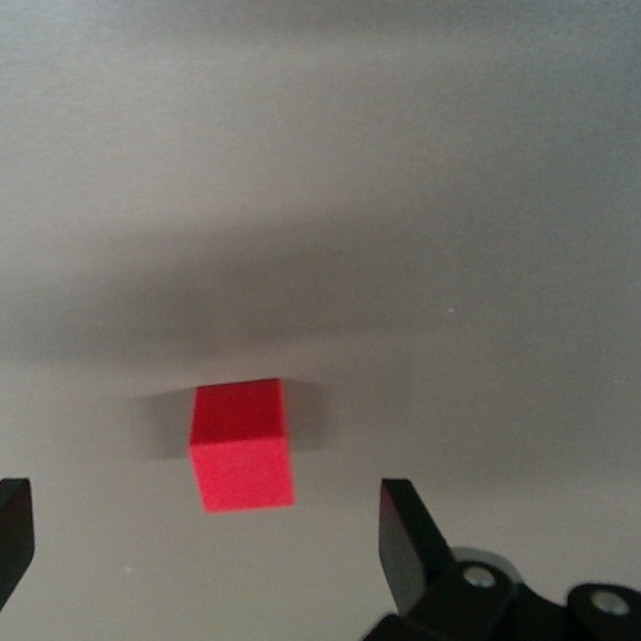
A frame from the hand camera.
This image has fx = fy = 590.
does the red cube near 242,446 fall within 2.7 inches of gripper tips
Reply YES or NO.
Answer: YES
